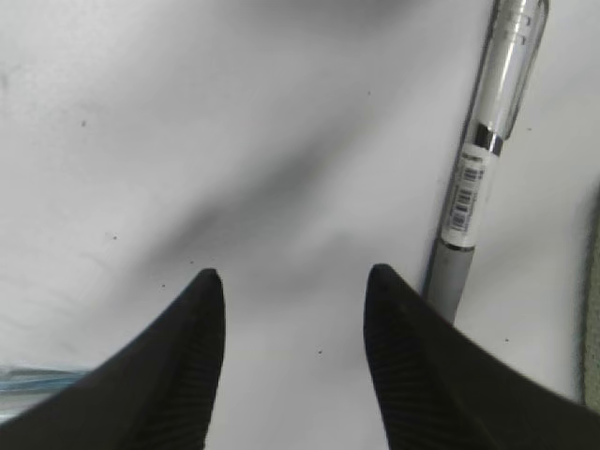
**Question:** Estimate the real-world distance between the point at [232, 292] and the point at [578, 43]. Measure in millimetres. Just the number.
**Answer:** 130

**Question:** what is distance of the point at [416, 308] to the camera
Measure in millimetres. Just the number.
**Answer:** 95

**Question:** Where along the depth axis is the point at [578, 43], counting from the camera in millimetres? Just the number.
**Answer:** 138

**Question:** Tell me if the point at [352, 100] is beyond 71 mm from the camera. Reply YES or NO.
**Answer:** YES.

**Question:** the depth at the point at [482, 160] in millimetres? Just the number.
**Answer:** 142

**Question:** Could you check if the point at [232, 292] is closer to the camera than 200 mm? Reply YES or NO.
**Answer:** YES.

